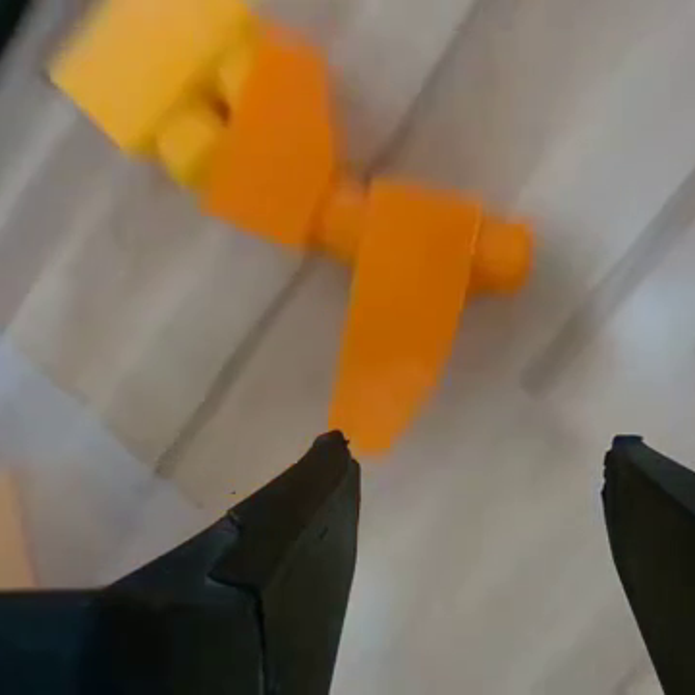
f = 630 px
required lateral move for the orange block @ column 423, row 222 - left
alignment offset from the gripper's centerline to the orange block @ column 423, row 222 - 1.1 centimetres to the left / 2.5 centimetres up
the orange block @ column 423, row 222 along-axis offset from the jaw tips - 11.1 centimetres
